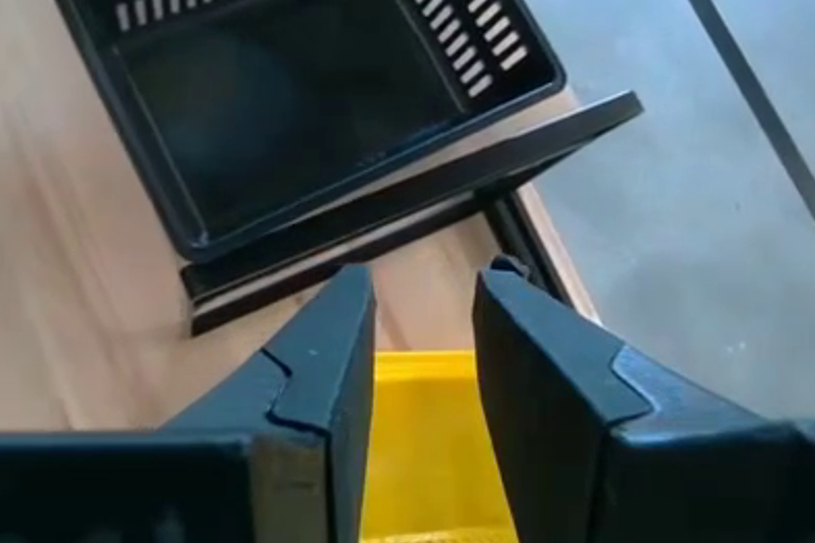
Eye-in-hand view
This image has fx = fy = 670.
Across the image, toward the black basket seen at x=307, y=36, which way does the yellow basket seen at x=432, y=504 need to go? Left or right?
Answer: left
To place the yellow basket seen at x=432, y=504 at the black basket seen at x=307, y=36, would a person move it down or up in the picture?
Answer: up
